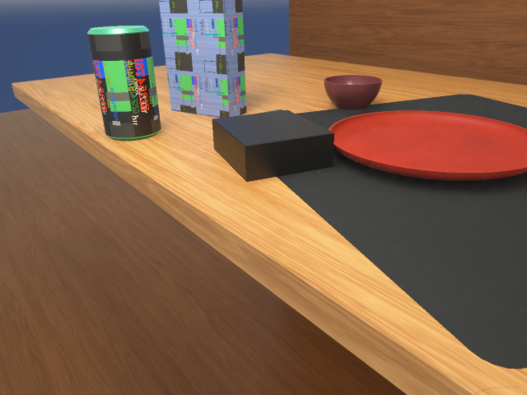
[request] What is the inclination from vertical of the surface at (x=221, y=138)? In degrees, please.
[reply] 0 degrees.
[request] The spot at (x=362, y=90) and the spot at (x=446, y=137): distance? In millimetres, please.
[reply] 153 mm.
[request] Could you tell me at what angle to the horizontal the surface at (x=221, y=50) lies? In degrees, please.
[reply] 90 degrees.
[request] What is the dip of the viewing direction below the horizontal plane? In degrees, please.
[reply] 25 degrees.
